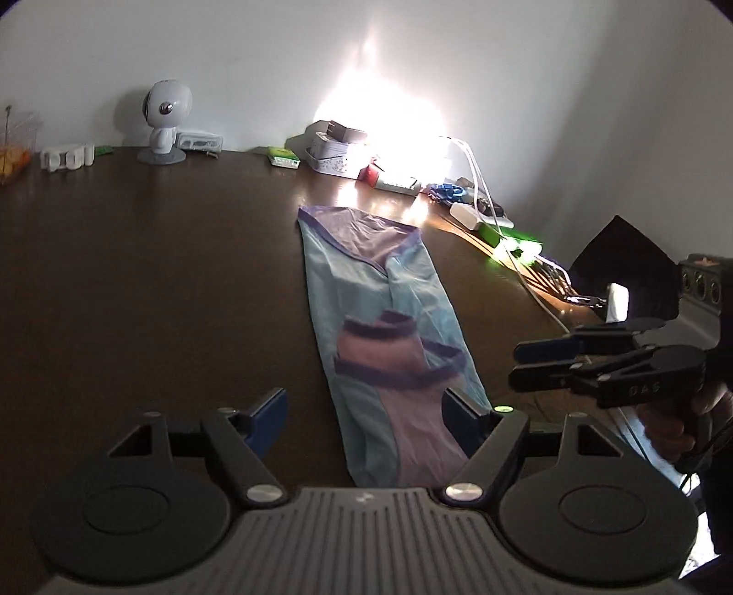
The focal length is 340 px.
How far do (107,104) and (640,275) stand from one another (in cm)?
131.2

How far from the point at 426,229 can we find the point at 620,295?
1.107ft

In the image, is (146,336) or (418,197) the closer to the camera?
(146,336)

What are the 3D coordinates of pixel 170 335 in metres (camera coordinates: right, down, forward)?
(-0.142, 0.017, 0.220)

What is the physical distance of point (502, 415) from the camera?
99mm

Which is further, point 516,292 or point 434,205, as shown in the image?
point 434,205

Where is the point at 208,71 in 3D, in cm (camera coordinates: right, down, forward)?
(-26.9, -40.8, 43.2)

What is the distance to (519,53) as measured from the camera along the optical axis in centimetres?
58.6

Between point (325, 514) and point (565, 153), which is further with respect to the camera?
point (565, 153)

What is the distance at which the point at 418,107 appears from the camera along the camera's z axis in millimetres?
629

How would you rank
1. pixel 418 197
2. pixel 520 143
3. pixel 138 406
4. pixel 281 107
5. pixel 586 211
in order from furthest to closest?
1. pixel 586 211
2. pixel 520 143
3. pixel 418 197
4. pixel 281 107
5. pixel 138 406

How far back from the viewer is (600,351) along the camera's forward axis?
7.77 inches

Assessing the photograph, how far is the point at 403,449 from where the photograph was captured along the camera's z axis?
207 mm

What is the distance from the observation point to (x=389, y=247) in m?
0.442

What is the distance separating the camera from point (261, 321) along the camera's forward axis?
0.266 metres

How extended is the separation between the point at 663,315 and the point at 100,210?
1.179m

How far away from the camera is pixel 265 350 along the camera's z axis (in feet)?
0.804

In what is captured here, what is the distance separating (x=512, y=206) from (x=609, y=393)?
90.4cm

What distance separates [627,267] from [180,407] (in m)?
1.083

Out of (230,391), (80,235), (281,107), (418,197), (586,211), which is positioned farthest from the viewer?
(586,211)

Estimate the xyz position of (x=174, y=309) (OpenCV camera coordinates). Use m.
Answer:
(-0.150, -0.002, 0.240)

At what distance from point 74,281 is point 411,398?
29.5 cm

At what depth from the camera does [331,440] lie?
20.9cm
